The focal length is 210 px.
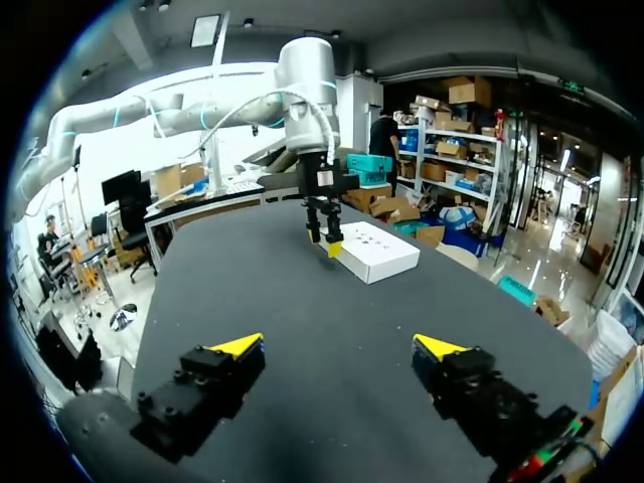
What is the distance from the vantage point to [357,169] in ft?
6.587

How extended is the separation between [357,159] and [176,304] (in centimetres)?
206.2

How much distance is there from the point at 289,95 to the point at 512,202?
266.2 centimetres

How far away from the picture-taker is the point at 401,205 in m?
2.013

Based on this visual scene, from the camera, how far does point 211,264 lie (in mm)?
454

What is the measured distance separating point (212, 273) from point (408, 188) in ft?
9.100

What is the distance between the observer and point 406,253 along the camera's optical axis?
1.397 ft

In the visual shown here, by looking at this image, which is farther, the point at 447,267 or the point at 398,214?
the point at 398,214

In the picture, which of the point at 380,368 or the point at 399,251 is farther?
the point at 399,251

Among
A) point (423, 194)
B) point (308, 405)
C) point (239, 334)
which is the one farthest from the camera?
point (423, 194)

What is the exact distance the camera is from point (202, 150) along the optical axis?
1.790 metres

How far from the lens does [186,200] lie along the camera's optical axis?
119.1 centimetres

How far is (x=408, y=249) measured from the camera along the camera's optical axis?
1.455ft

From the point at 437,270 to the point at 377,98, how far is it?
399.2cm

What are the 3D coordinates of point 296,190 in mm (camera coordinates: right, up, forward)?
(-425, 715, 2178)

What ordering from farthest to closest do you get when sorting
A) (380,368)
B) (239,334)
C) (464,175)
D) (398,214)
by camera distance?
(464,175)
(398,214)
(239,334)
(380,368)

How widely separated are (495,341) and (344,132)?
3860 millimetres

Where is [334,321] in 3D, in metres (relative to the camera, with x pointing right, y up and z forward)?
(-0.002, -0.099, 0.314)

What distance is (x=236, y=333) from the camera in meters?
0.280

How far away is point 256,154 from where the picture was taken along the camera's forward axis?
2.675 metres

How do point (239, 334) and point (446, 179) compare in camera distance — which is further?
point (446, 179)

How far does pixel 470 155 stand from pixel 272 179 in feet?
7.833

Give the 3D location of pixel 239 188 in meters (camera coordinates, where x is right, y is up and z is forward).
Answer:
(-0.764, 0.545, 1.502)
